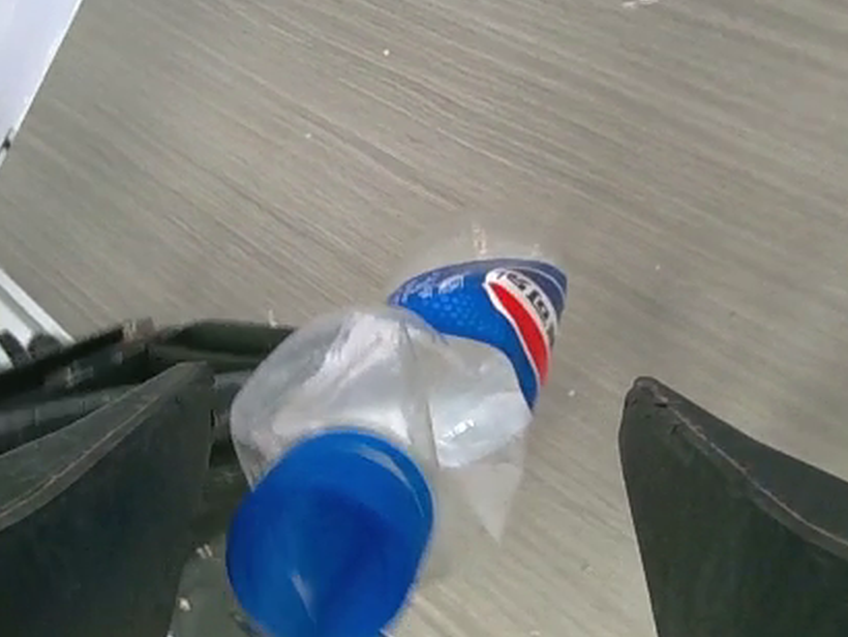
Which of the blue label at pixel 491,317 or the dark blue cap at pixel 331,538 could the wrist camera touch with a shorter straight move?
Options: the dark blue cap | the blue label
the dark blue cap
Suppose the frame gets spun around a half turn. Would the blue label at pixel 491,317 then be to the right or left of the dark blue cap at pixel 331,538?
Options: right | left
left
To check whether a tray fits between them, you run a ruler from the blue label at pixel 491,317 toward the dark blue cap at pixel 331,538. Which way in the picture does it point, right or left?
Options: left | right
left
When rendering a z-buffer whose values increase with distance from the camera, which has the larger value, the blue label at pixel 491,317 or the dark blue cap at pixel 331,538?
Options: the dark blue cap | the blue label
the blue label
